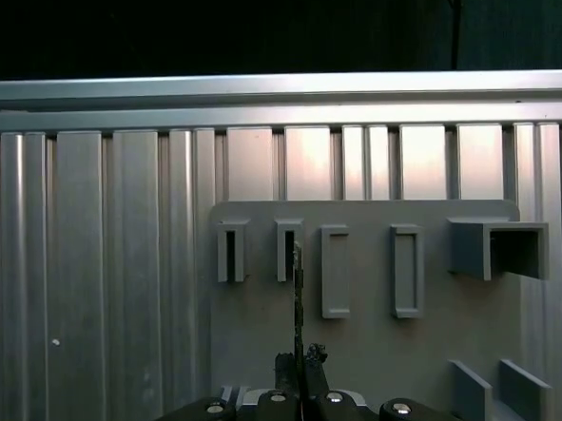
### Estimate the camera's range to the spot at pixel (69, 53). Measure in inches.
41.9 in

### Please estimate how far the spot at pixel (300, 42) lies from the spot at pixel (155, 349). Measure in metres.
1.020 m

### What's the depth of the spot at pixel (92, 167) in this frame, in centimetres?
25.5 cm

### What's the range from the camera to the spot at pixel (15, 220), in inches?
10.0 in

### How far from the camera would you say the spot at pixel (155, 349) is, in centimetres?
25.5 cm

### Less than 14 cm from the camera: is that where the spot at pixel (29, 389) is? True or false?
False

